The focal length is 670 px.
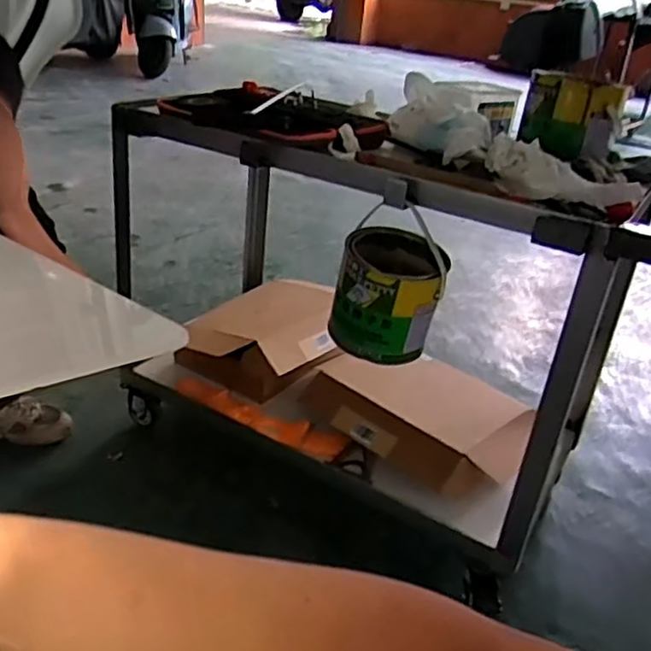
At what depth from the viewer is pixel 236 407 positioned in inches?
53.06

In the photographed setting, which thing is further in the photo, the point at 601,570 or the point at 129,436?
the point at 129,436

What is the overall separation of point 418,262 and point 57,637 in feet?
2.754

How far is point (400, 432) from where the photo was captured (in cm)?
122.3

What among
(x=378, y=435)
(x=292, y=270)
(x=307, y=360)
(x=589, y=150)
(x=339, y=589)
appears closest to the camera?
(x=339, y=589)

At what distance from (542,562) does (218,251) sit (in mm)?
1459

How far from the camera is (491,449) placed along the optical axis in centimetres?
121.0

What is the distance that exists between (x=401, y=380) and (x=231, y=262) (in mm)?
1017

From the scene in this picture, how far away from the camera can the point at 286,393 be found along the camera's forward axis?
4.443 feet

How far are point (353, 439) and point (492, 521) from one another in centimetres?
29.8

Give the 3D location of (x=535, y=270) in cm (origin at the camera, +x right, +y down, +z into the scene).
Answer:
(75.5, -19.8, 239.9)

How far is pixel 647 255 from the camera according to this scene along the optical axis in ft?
2.756

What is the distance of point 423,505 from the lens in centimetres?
113.3

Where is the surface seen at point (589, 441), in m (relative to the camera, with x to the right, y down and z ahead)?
(0.605, 0.266, 1.530)

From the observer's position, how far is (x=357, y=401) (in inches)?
50.43

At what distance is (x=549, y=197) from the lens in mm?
899

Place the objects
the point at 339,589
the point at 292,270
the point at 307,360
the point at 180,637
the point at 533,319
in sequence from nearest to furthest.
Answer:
1. the point at 180,637
2. the point at 339,589
3. the point at 307,360
4. the point at 533,319
5. the point at 292,270

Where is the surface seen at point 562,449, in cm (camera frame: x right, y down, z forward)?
(46.6, 24.4, 131.1)

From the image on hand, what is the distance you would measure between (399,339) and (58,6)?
3.356ft

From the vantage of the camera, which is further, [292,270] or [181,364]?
[292,270]

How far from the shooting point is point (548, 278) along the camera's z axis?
92.37 inches

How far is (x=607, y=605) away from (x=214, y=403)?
83.4 cm

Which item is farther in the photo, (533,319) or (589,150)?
(533,319)
